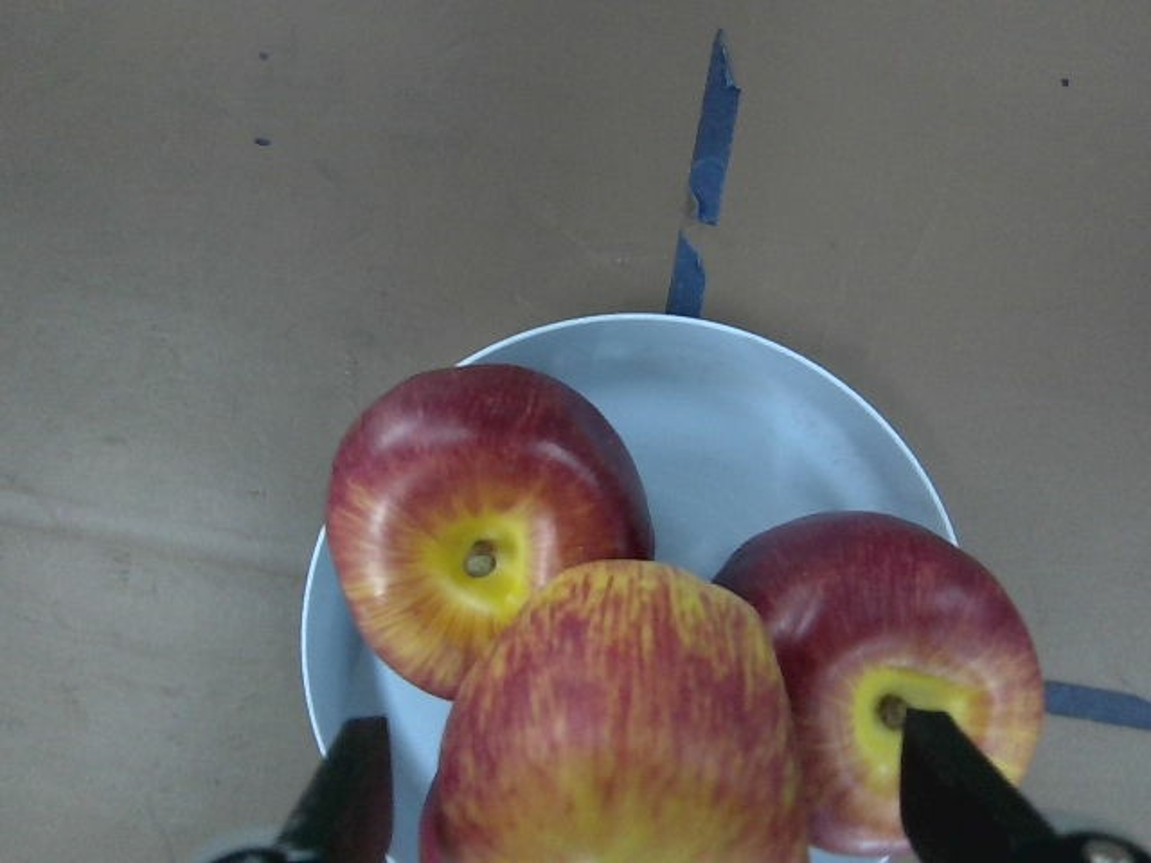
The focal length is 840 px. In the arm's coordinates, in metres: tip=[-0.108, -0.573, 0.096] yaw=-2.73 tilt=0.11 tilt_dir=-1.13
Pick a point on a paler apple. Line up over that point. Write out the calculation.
Paler apple: pixel (621, 718)
Where the gripper would land: (641, 734)
Gap right in the picture: about -0.005 m
Gap up in the picture: about 0.016 m
Picture right, in the arm's axes = (cos(yaw), sin(yaw)) = (cos(-2.73), sin(-2.73)) = (-0.916, -0.400)
Picture up, in the arm's axes = (-sin(yaw), cos(yaw)) = (0.400, -0.916)
Move = gap right * picture right + gap up * picture up = -0.005 * (-0.916, -0.400) + 0.016 * (0.400, -0.916) = (0.011, -0.013) m
Target = tip + move = (-0.108, -0.573) + (0.011, -0.013) = (-0.097, -0.586) m
Length of the move = sqrt(0.011^2 + (-0.013)^2) = 0.017 m
Lined up before the move (within 0.02 m)? 0.017 < 0.02, so yes
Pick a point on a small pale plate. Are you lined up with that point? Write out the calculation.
Small pale plate: pixel (756, 416)
Where the gripper would land: (641, 734)
Gap right in the picture: about 0.038 m
Gap up in the picture: about 0.062 m
Picture right, in the arm's axes = (cos(yaw), sin(yaw)) = (cos(-2.73), sin(-2.73)) = (-0.916, -0.400)
Picture up, in the arm's axes = (-sin(yaw), cos(yaw)) = (0.400, -0.916)
Move = gap right * picture right + gap up * picture up = 0.038 * (-0.916, -0.400) + 0.062 * (0.400, -0.916) = (-0.010, -0.072) m
Target = tip + move = (-0.108, -0.573) + (-0.010, -0.072) = (-0.118, -0.645) m
Length of the move = sqrt((-0.010)^2 + (-0.072)^2) = 0.073 m
Lined up (within 0.02 m)? 0.073 >= 0.02, so no
